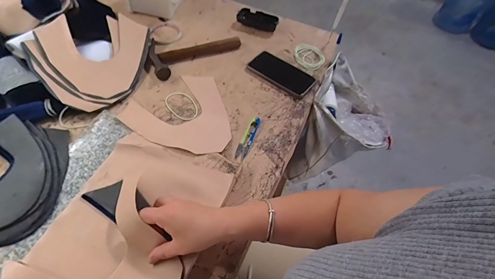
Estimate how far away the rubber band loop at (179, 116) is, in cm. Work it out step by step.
Edge pixels: (165, 104), (197, 105)
True size ≈ 6.8 cm
Apparent size = √((197 - 165)² + (105 - 104)²) = 32 px
Focal length ≈ 290 px
Depth = focal length × true size / apparent size = 290 × 6.8 / 32 = 61.6 cm
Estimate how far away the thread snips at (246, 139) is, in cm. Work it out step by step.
Edge pixels: (258, 117), (237, 159)
True size ≈ 9.3 cm
Apparent size = √((258 - 237)² + (159 - 117)²) = 47 px
Depth = focal length × true size / apparent size = 290 × 9.3 / 47 = 57.4 cm
